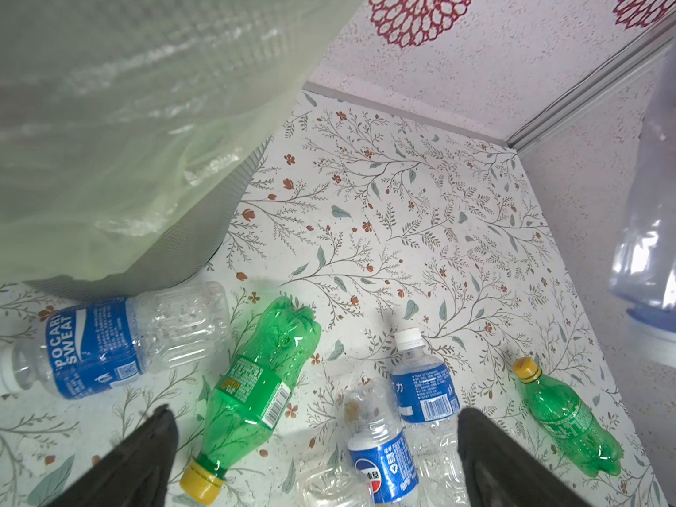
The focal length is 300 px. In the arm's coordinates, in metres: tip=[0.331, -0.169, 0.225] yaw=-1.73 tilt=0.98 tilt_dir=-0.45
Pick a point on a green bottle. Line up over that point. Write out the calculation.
Green bottle: pixel (250, 395)
Where the gripper would land: (242, 414)
Gap right in the picture: about 0.004 m
Gap up in the picture: about 0.012 m
Picture right, in the arm's axes = (cos(yaw), sin(yaw)) = (cos(-1.73), sin(-1.73)) = (-0.159, -0.987)
Picture up, in the arm's axes = (-sin(yaw), cos(yaw)) = (0.987, -0.159)
Move = gap right * picture right + gap up * picture up = 0.004 * (-0.159, -0.987) + 0.012 * (0.987, -0.159) = (0.011, -0.006) m
New position = tip + move = (0.331, -0.169) + (0.011, -0.006) = (0.342, -0.175) m
Length of the move = sqrt(0.011^2 + (-0.006)^2) = 0.013 m
Lined up before the move (within 0.02 m)? 0.013 < 0.02, so yes
